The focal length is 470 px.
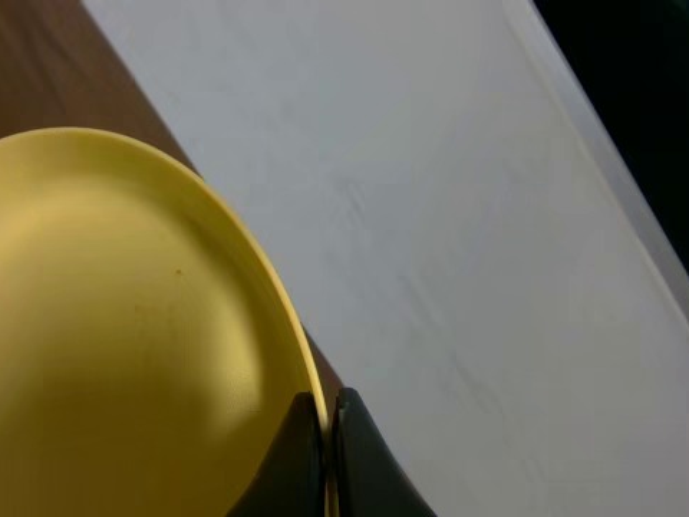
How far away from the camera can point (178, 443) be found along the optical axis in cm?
11.6

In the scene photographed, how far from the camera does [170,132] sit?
52.3cm

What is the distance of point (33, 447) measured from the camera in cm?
12.6

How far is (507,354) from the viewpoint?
515mm

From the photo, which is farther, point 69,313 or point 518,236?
point 518,236

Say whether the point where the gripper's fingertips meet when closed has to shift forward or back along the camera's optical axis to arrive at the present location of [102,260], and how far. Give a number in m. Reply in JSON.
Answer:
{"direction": "forward", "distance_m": 0.034}

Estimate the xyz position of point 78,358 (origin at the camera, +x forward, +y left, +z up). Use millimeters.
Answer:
(129, 77, -29)

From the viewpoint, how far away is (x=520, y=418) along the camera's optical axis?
537mm

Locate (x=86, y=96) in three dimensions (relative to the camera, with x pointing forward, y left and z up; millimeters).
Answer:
(439, 253, 159)

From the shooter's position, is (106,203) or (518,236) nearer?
(106,203)

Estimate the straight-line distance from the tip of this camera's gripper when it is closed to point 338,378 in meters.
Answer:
0.49

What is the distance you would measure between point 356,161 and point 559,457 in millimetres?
403

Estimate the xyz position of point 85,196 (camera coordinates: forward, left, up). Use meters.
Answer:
(0.129, 0.075, 0.018)

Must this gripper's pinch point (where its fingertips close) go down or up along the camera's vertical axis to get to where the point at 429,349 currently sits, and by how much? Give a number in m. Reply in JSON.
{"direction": "down", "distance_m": 0.069}

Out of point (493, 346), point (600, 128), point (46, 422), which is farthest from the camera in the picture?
point (493, 346)

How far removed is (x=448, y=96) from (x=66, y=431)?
1.358 ft

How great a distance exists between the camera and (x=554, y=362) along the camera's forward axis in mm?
505

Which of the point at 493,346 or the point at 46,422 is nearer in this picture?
the point at 46,422

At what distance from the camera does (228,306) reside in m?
0.12

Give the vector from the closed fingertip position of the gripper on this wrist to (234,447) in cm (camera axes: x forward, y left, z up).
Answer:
(1.7, 2.0, -1.1)

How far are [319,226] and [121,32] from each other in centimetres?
30.8

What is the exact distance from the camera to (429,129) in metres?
0.46

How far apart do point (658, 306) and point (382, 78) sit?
0.34 metres

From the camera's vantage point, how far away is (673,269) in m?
0.47

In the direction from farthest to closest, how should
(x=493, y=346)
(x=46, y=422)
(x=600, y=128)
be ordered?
(x=493, y=346) > (x=600, y=128) > (x=46, y=422)

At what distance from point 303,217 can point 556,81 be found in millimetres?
278

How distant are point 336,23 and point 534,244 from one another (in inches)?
11.33
